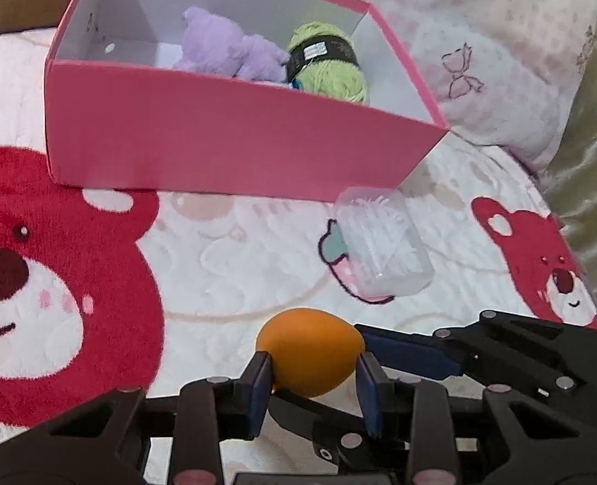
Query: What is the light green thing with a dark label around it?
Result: A ball of yarn
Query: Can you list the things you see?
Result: I see a pink box holding a purple plush toy and green yarn, a small clear plastic container, an orange rounded object in a black gripper, a bedspread with red bears, and a pale pillow or cushion.
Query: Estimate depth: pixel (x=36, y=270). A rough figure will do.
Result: I'd estimate 215 millimeters.
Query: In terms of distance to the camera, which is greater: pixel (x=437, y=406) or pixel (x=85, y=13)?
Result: Probably pixel (x=85, y=13).
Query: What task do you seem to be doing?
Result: I seem to be picking up a rounded orange object, perhaps to put it in the pink box.
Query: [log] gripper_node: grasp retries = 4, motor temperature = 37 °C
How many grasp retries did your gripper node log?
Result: The gripper node logged 4 grasp retries.
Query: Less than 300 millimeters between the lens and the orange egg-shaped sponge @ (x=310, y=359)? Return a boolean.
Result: true
